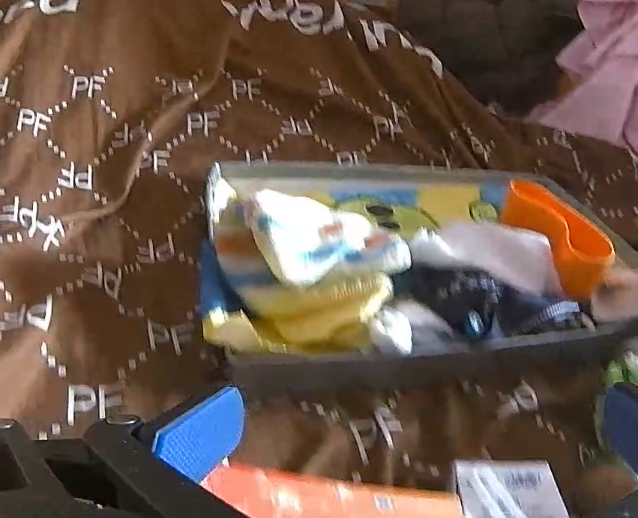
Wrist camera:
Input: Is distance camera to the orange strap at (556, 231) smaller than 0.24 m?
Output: no
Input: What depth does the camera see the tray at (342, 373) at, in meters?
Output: 0.31 m
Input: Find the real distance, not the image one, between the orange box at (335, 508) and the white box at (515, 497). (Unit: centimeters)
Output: 10 cm
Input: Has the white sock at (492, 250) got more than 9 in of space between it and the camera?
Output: yes
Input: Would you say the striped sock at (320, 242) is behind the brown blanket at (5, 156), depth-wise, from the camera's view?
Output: no
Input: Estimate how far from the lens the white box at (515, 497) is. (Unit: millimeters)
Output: 239 mm
